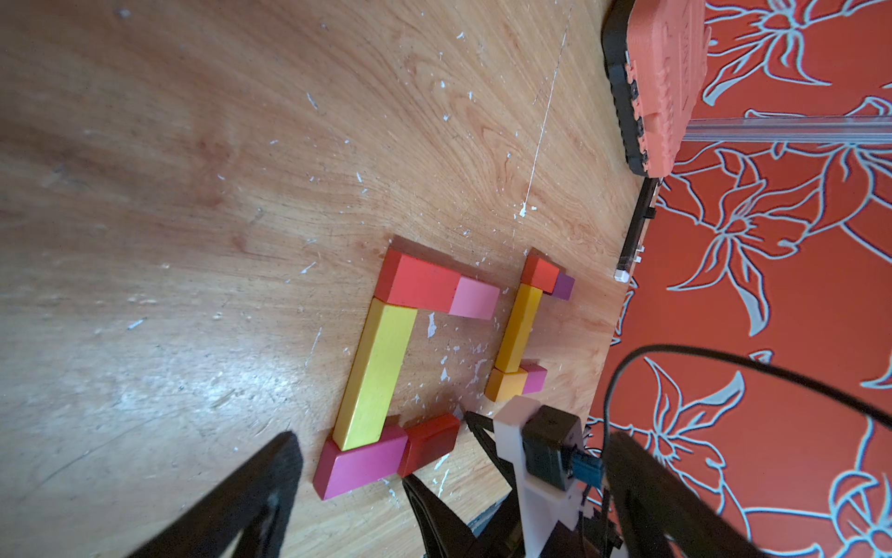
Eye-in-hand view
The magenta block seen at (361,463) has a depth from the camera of 20.5 centimeters.
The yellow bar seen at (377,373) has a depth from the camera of 19.8 centimeters.
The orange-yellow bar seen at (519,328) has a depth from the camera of 32.9 centimeters.
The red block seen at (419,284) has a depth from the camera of 20.5 centimeters.
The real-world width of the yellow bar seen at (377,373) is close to 3.2 centimeters.
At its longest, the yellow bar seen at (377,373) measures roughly 8.9 centimeters.
